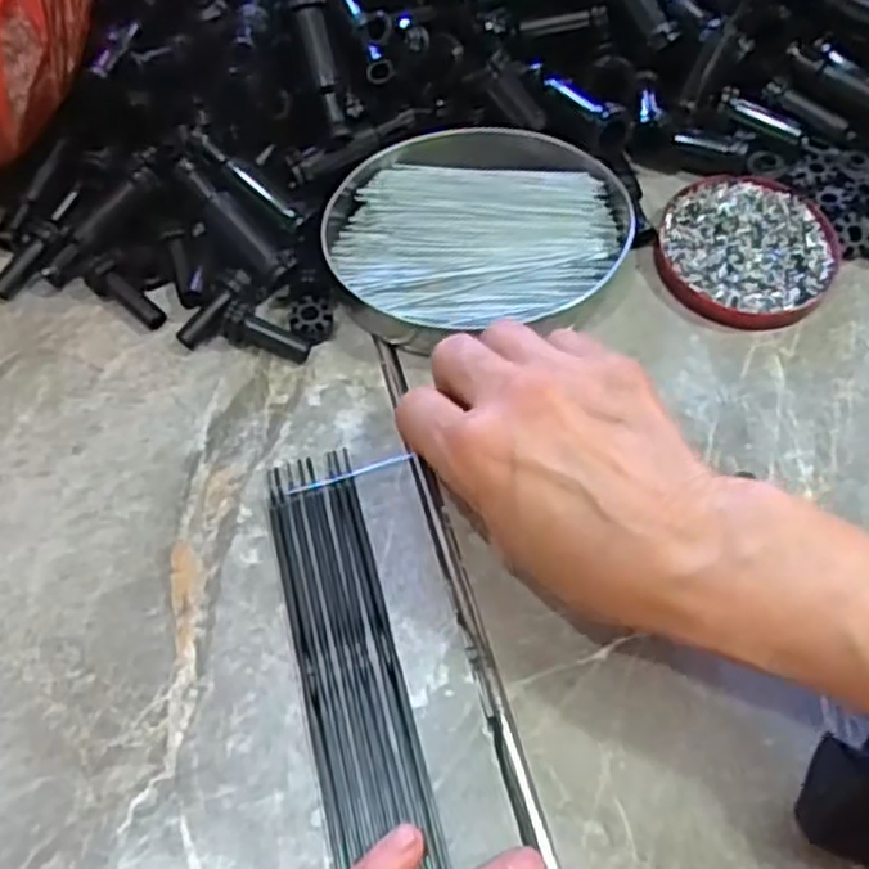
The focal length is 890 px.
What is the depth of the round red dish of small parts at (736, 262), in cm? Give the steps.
Endpoints: (653, 252), (841, 252)
Actual size ≈ 8.8 cm
Size in pixels = 841 − 653 = 188 px
Depth = focal length × actual size / size in pixels = 890 × 8.8 / 188 = 41.7 cm
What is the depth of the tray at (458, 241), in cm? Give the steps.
Endpoints: (320, 241), (634, 241)
Actual size ≈ 14.3 cm
Size in pixels = 634 − 320 = 314 px
Depth = focal length × actual size / size in pixels = 890 × 14.3 / 314 = 40.5 cm
